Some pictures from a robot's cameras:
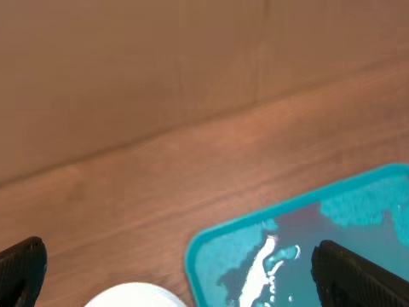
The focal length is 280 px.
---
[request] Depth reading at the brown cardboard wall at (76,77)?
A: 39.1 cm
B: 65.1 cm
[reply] A
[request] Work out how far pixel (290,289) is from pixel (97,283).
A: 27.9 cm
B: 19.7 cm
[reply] A
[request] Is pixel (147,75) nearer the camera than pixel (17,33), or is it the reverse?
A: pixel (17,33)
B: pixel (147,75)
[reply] A
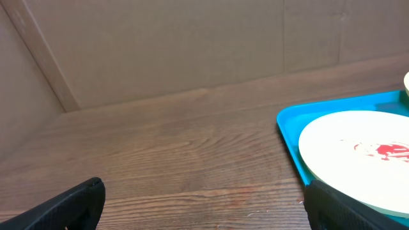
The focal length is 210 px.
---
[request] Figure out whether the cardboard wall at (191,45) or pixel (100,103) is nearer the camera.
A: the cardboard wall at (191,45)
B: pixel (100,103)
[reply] A
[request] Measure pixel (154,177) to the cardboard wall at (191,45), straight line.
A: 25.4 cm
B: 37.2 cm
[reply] B
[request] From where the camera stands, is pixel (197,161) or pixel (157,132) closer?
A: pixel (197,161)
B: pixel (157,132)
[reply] A
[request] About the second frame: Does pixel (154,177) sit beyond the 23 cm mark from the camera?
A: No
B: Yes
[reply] B
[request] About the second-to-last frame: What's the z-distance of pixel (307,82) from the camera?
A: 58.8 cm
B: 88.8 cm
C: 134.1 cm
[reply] A
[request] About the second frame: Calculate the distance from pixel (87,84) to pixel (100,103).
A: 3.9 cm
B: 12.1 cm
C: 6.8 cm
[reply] C
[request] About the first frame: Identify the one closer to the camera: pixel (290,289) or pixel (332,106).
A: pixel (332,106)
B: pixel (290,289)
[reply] B
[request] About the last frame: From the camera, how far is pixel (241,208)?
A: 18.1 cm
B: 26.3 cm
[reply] B
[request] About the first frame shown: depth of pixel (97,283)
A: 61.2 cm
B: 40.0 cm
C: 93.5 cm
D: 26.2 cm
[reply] B
